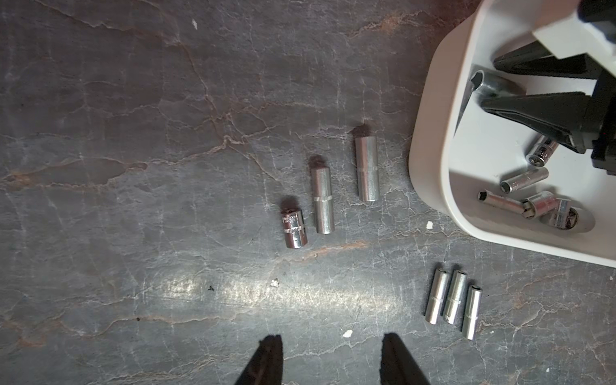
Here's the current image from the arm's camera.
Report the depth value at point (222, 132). Its depth is about 201 mm.
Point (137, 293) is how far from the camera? Approximately 205 mm.
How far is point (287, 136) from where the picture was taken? 209 mm.
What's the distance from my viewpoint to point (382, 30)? Maybe 210 mm.
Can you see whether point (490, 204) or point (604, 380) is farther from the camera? That would be point (604, 380).
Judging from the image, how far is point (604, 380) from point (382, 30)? Roughly 471 mm in a straight line.
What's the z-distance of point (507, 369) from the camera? Maybe 276 mm.
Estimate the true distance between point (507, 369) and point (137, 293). About 361 mm.
